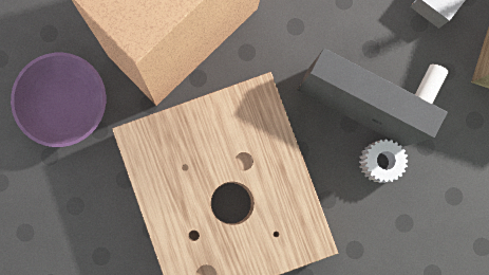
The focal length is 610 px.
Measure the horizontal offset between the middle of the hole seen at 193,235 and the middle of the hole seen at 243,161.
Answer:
7.8 cm.
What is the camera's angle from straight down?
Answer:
7°.
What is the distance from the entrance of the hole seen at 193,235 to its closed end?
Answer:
1.9 cm.
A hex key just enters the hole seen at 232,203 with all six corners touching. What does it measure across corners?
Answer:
3.8 cm.
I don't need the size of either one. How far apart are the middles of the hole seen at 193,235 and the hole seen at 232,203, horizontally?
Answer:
4.4 cm.
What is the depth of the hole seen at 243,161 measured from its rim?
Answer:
0.5 cm.
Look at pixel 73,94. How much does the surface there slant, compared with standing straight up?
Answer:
90°.
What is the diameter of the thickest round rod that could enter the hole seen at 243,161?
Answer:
1.7 cm.
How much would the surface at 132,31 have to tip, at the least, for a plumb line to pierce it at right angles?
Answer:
0°.
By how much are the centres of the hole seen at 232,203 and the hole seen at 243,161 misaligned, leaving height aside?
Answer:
3.8 cm.
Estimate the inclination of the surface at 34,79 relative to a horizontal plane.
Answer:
50°.
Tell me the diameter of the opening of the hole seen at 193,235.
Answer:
1.0 cm.
